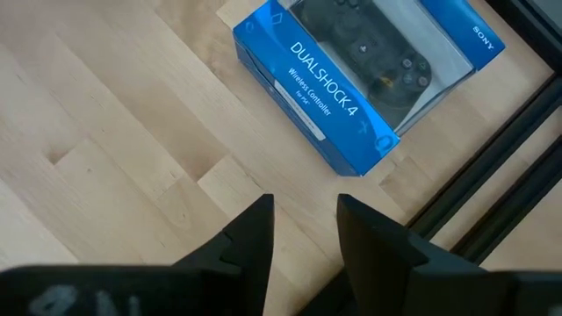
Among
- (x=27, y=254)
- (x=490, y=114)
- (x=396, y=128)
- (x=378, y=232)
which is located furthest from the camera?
(x=490, y=114)

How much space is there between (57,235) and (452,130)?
0.448 metres

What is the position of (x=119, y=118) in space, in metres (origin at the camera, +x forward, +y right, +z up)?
(0.306, -0.172, 0.043)

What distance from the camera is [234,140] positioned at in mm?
313

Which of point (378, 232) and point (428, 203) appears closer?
point (378, 232)

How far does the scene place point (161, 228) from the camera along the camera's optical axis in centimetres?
30.5

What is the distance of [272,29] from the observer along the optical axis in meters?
0.253

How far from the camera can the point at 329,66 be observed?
0.252 metres

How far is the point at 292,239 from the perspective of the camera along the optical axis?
0.313 m

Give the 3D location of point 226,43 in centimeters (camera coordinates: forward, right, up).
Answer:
(31.6, -5.9, 12.7)

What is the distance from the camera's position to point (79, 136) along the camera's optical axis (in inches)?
11.93

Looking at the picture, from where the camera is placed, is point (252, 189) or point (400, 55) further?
point (252, 189)

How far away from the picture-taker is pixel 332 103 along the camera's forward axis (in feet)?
0.829

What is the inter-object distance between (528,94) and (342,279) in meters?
0.306

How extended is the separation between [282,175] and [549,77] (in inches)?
13.20

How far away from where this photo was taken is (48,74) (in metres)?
0.303

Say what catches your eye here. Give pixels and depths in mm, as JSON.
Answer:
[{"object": "blue box", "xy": [360, 79], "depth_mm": 259}]

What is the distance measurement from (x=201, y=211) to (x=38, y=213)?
17.0 centimetres
